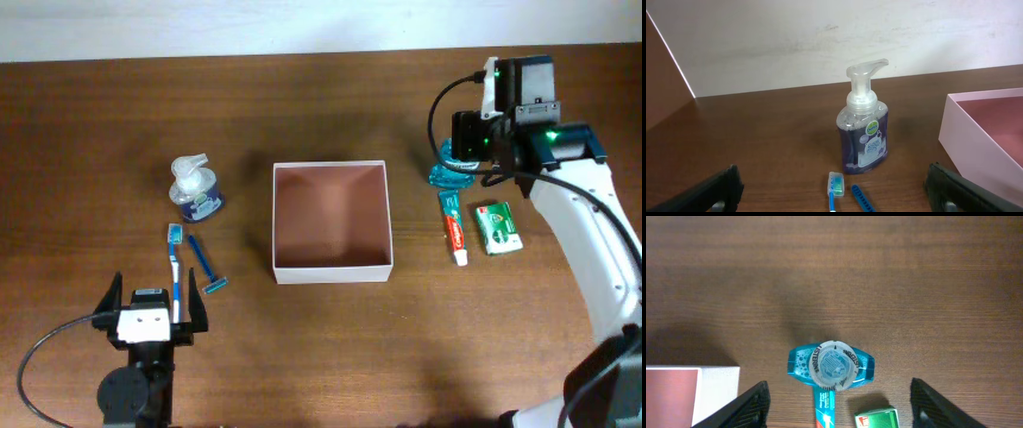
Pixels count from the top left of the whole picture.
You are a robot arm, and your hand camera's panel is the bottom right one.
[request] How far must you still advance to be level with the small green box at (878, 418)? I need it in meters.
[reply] approx. 0.103 m
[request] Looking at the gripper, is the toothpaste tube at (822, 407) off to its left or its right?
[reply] left
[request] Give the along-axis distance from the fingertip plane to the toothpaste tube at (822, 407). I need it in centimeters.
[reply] approx. 11.8 cm
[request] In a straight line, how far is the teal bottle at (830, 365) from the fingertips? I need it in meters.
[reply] approx. 0.026 m
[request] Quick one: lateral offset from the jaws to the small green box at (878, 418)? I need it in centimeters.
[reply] right: 5.9 cm
